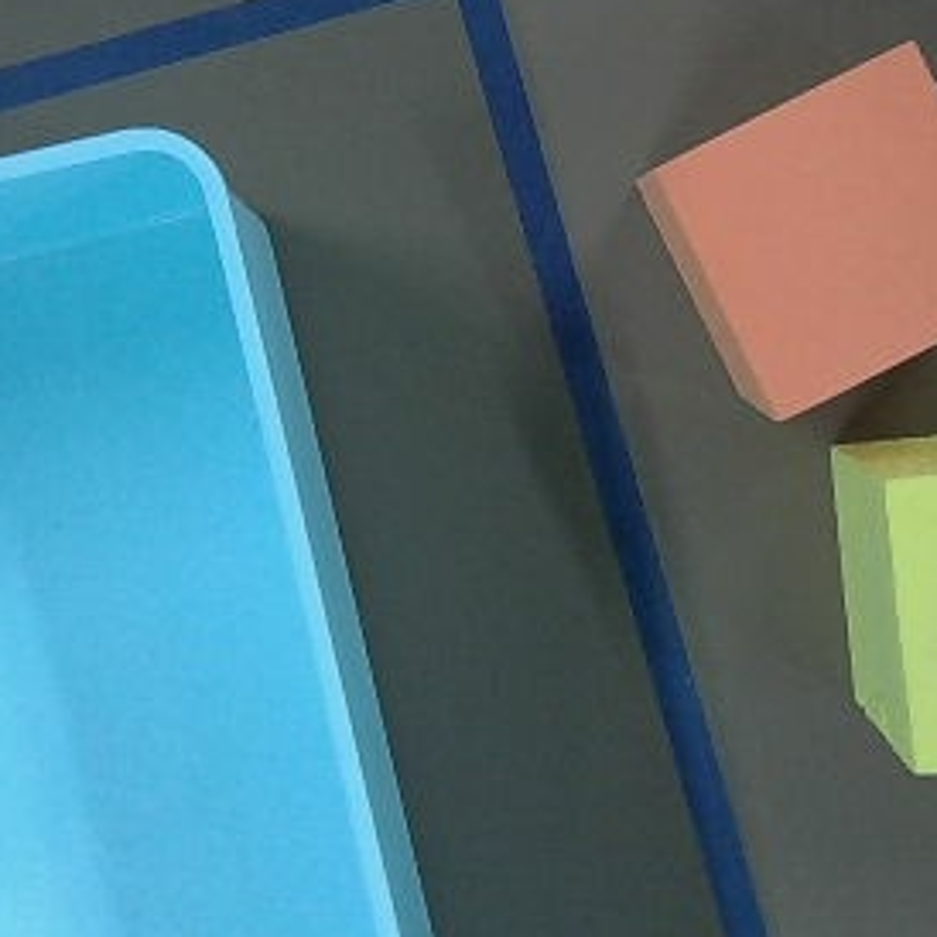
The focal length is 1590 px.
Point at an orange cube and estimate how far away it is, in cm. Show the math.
Position in the image: (832, 230)
Endpoints: (775, 111), (900, 361)
Apparent size = sqrt((900 - 775)^2 + (361 - 111)^2) = 280 px
Physical size: about 6.1 cm
Distance from the camera = focal length * physical size / apparent size = 1590 * 6.1 / 280 = 34.6 cm
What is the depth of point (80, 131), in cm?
39.2
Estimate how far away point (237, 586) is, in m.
0.392
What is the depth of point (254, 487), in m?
0.393
